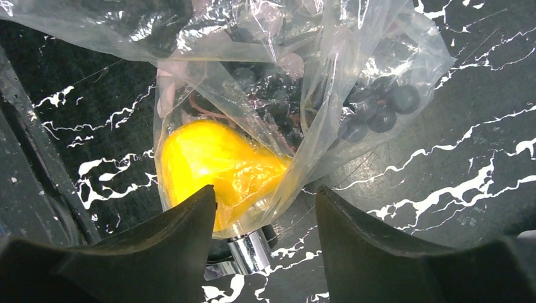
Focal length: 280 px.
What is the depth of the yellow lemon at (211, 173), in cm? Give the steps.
Real size ≈ 6.9 cm
Edge pixels: (163, 147), (259, 199)
Size in the image = √((259 − 163)² + (199 − 147)²) = 109 px
Depth = focal length × real size / size in the image = 280 × 6.9 / 109 = 17.7 cm
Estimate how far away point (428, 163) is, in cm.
20.5
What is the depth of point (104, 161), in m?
0.239
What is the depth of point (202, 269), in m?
0.116
